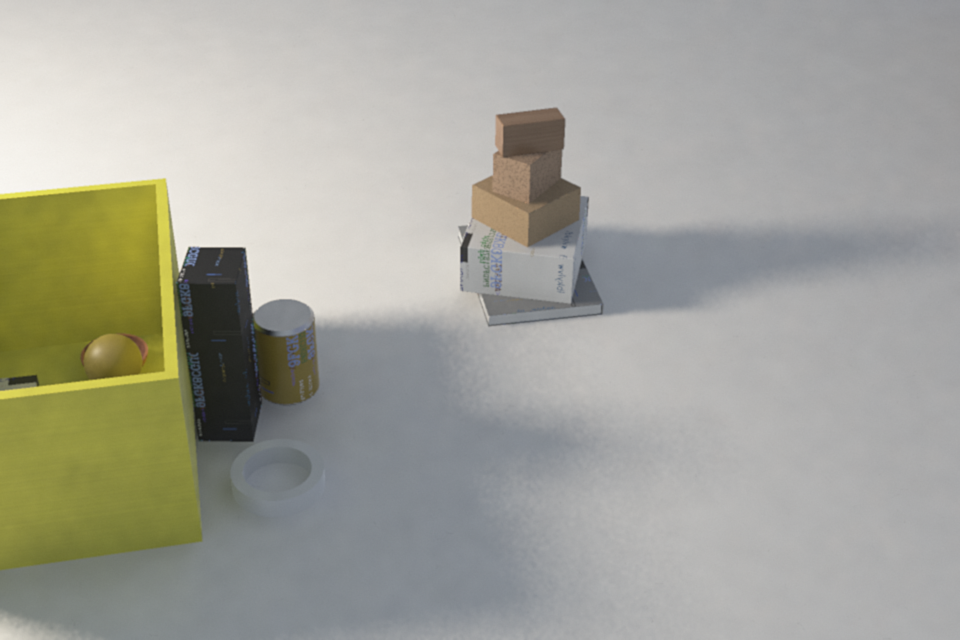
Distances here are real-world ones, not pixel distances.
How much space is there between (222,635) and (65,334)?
0.548 metres

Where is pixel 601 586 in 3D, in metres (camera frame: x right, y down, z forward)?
(0.125, 0.274, 1.406)

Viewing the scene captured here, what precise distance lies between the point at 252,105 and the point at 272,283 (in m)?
0.543

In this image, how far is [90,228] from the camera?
1648 millimetres

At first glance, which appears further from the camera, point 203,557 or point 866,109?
point 866,109

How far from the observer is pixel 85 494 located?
54.47 inches

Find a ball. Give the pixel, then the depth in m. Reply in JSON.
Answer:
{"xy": [112, 357], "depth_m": 1.580}

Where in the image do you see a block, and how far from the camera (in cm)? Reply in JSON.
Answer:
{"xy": [530, 132], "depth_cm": 173.4}

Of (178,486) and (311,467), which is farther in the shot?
(311,467)

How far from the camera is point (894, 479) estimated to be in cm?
154.4

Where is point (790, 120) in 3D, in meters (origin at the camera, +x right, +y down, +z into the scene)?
(0.514, -0.330, 2.265)

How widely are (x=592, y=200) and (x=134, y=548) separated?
2.982 feet

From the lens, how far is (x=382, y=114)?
2.269 m

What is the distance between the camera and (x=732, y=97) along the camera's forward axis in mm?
2333

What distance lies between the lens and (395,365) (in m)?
1.709

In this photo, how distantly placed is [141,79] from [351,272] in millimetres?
727

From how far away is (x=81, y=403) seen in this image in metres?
1.319

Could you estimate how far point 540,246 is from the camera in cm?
177.4
